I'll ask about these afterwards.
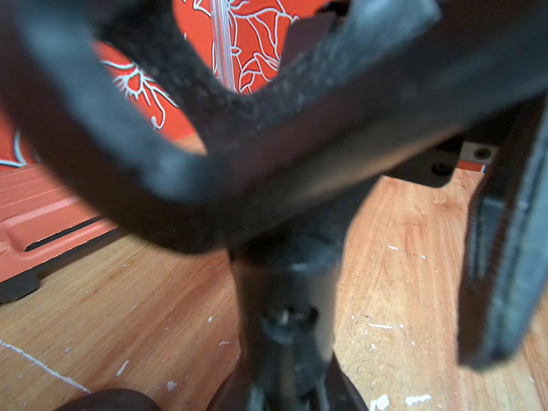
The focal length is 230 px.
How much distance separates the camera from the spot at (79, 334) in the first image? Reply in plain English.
Looking through the camera, the spot at (79, 334) in the first image is about 21.3 cm away.

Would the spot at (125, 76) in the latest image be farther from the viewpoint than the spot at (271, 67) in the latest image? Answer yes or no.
no

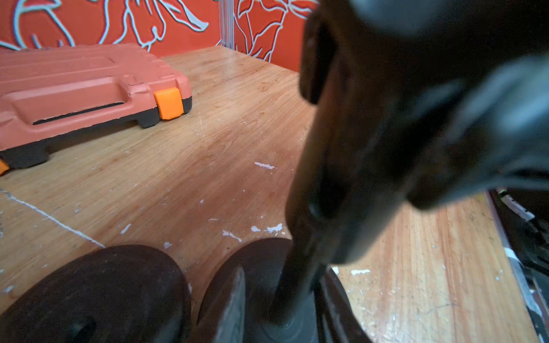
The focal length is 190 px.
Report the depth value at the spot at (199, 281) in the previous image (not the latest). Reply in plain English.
The spot at (199, 281) in the previous image (not the latest) has a depth from the camera of 25.3 cm.

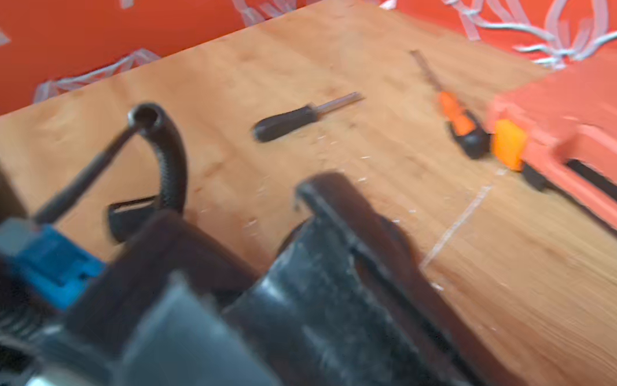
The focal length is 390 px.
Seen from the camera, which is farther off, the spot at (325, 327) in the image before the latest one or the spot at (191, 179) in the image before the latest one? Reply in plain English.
Measured from the camera, the farther of the spot at (325, 327) in the image before the latest one and the spot at (191, 179) in the image before the latest one is the spot at (191, 179) in the image before the latest one.

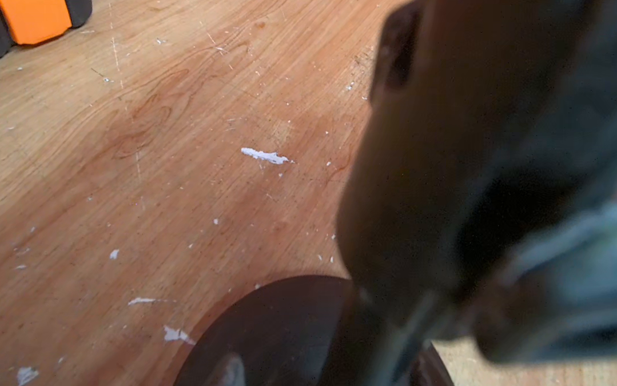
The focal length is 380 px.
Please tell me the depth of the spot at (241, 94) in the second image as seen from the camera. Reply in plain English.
The spot at (241, 94) in the second image is at a depth of 41.1 cm.

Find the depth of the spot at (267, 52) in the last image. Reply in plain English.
From the lens, the spot at (267, 52) in the last image is about 29.4 cm away.

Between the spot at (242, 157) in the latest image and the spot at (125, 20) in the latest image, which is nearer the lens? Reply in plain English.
Of the spot at (125, 20) in the latest image and the spot at (242, 157) in the latest image, the one in front from the camera's view is the spot at (242, 157) in the latest image.

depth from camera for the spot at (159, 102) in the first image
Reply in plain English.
The spot at (159, 102) in the first image is at a depth of 56.8 cm.

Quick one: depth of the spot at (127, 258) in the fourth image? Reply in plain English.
The distance between the lens and the spot at (127, 258) in the fourth image is 18.7 cm.

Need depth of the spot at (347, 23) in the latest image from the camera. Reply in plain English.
The z-distance from the camera to the spot at (347, 23) in the latest image is 33.6 cm.

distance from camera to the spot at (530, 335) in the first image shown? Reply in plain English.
The spot at (530, 335) in the first image shown sits 19.5 cm from the camera.

